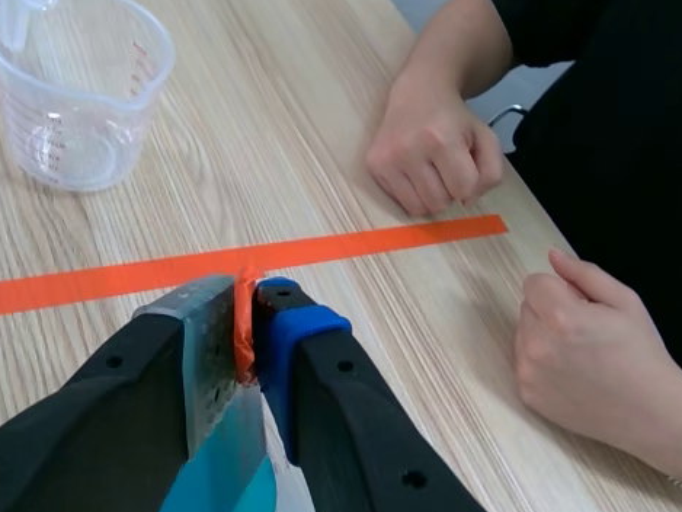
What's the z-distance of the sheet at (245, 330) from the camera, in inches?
4.8 in from the camera.
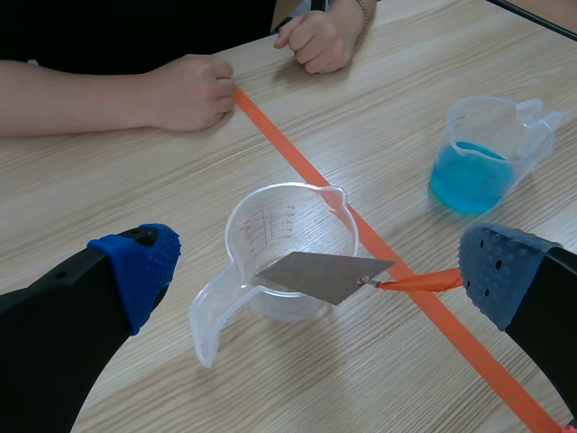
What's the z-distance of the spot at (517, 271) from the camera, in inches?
3.4 in from the camera.
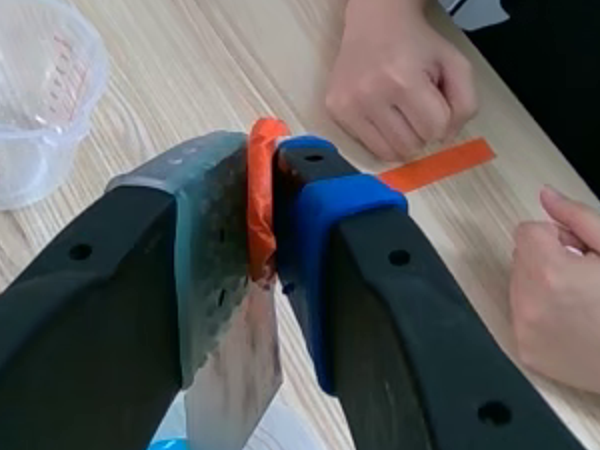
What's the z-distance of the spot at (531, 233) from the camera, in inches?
18.6 in from the camera.
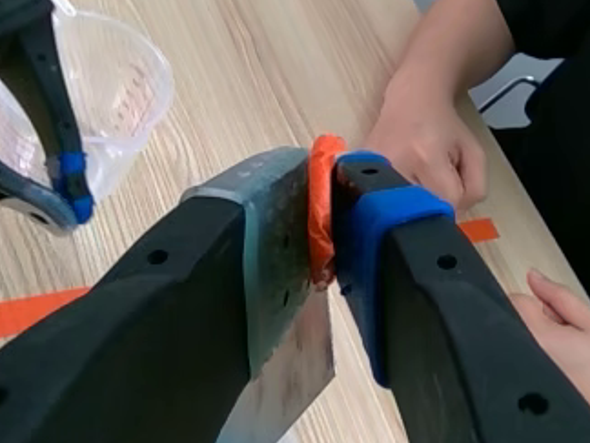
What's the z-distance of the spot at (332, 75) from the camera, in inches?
24.1 in from the camera.
